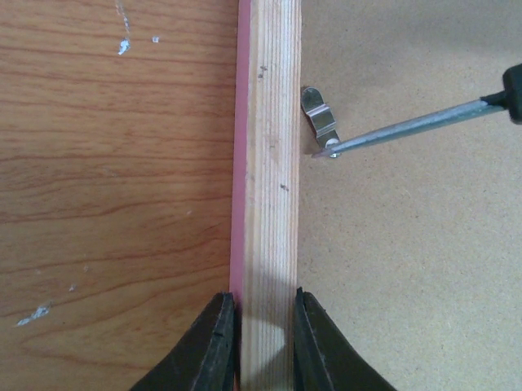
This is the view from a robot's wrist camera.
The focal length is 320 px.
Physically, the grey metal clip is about 2.0 cm in length.
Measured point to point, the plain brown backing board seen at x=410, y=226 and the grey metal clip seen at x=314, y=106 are 5.6 cm apart.
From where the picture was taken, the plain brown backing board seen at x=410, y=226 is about 11.5 cm away.
